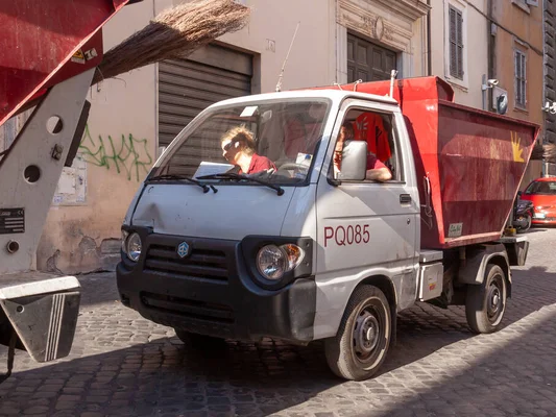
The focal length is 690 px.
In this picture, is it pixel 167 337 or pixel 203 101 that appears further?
pixel 203 101

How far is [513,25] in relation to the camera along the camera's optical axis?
25.0 meters

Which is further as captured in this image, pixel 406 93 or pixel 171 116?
pixel 171 116

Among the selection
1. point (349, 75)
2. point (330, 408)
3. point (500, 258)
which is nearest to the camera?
point (330, 408)

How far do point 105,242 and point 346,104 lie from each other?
232 inches

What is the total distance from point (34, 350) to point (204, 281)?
1519 millimetres

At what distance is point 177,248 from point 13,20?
6.41 feet

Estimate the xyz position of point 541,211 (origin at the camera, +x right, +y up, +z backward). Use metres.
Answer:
(7.67, -0.08, -20.03)

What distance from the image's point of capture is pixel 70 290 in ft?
9.22

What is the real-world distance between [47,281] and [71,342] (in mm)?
292

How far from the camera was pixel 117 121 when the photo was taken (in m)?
9.72

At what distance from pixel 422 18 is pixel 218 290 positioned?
1606 cm

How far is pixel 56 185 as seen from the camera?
10.1ft

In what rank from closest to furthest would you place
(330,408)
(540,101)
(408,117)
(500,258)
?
1. (330,408)
2. (408,117)
3. (500,258)
4. (540,101)

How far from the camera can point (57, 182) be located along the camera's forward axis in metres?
3.08

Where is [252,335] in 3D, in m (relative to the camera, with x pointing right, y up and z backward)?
(-0.15, -0.74, -4.02)

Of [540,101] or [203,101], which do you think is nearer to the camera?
[203,101]

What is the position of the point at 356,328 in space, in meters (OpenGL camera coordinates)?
(0.51, -0.78, -4.47)

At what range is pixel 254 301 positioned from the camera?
13.0 ft

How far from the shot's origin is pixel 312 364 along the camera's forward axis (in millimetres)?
5039

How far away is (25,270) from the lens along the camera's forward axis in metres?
2.92

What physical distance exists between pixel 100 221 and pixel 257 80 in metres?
4.45

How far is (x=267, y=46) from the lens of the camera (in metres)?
12.6
